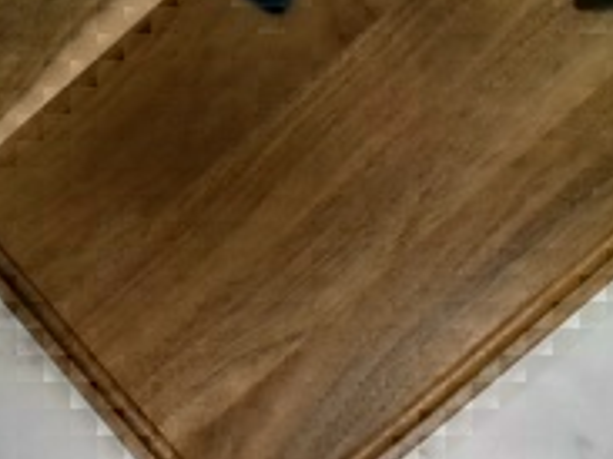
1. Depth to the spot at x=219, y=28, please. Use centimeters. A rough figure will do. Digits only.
47
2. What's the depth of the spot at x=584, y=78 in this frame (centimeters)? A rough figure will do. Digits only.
46
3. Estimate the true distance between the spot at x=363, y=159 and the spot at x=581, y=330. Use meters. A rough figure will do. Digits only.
0.12
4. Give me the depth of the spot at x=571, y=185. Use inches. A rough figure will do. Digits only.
18
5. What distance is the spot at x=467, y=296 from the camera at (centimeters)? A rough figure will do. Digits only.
45
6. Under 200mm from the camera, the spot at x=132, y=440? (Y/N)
N
